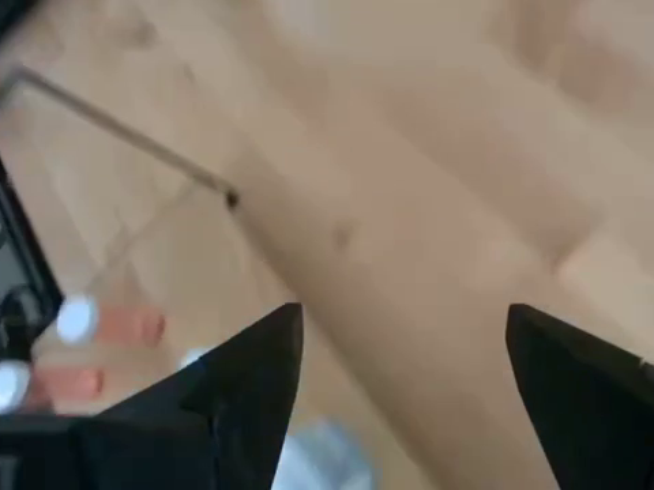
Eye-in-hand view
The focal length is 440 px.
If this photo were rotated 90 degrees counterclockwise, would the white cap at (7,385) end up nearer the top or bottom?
bottom

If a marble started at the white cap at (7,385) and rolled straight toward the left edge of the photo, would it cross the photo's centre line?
no

